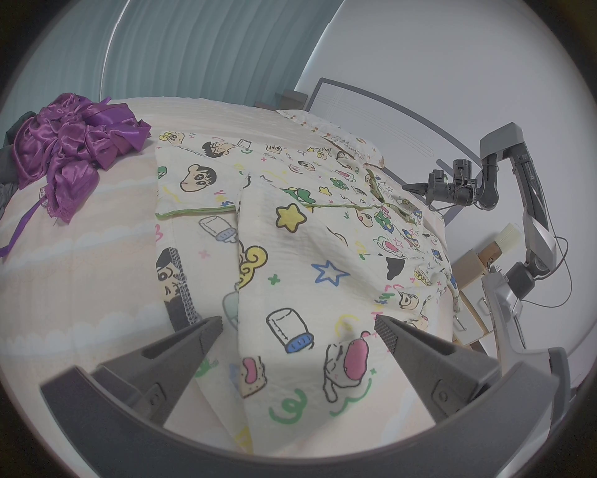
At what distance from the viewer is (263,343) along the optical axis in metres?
0.08

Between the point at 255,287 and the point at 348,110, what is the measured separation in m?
1.42

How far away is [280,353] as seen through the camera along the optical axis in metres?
0.08

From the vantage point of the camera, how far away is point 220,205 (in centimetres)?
13.9

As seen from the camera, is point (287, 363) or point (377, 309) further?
point (377, 309)

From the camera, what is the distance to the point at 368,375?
3.36 inches

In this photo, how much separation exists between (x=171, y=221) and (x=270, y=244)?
0.280 feet

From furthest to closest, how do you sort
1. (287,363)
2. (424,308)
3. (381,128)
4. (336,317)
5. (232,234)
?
(381,128)
(424,308)
(232,234)
(336,317)
(287,363)

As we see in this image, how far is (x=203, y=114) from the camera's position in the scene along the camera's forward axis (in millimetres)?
404

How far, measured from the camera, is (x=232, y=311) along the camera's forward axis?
88 mm

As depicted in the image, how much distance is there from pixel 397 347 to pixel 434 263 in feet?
0.99

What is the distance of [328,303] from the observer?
114mm

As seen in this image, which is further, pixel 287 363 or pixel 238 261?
pixel 238 261

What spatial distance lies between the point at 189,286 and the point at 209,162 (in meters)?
0.16

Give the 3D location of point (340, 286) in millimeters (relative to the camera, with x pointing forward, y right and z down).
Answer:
(125, 35, 39)

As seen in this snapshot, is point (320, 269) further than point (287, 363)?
Yes

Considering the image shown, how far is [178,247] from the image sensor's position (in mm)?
99

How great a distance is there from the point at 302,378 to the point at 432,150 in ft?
3.97

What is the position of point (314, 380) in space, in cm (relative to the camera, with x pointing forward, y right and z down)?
(7.5, 1.0, 8.3)

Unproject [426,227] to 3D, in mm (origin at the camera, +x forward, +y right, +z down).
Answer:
(448, 430, -40)

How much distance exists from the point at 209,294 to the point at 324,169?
350mm

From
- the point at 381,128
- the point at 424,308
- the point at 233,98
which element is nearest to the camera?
the point at 424,308

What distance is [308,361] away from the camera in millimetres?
82
